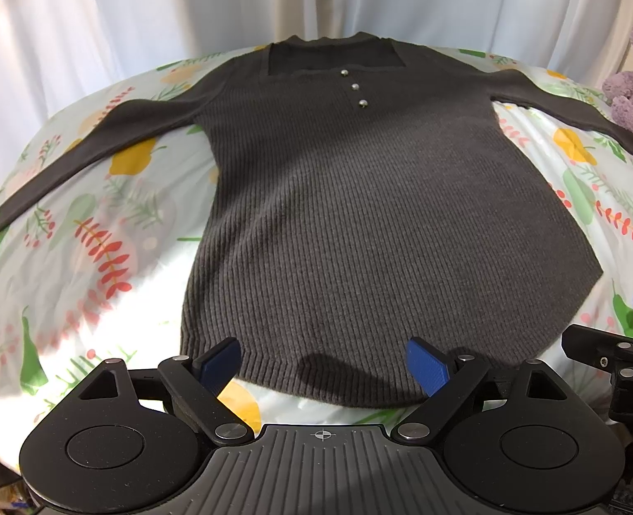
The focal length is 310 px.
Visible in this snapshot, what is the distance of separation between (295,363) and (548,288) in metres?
0.210

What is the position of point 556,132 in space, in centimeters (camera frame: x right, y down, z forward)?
(34.1, -18.2, 31.7)

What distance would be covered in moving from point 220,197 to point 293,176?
67 mm

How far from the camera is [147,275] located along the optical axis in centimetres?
23.7

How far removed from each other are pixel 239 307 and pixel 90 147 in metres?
0.367

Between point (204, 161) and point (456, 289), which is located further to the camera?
point (204, 161)

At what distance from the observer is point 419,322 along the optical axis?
7.85 inches

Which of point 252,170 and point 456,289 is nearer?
point 456,289

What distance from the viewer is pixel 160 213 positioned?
0.273 m

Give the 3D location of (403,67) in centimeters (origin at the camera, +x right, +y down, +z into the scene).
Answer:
(13.2, -29.2, 39.9)

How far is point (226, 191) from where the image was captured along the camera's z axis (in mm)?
267

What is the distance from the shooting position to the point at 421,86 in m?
0.365

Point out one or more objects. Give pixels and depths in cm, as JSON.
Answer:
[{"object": "sweater", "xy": [362, 225], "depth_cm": 24.4}]

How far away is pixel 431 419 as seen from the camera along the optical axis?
63 millimetres

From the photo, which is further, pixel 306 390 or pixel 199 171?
pixel 199 171

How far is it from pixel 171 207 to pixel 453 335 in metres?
0.268

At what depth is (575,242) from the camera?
224 millimetres

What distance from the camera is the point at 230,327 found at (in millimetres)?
206
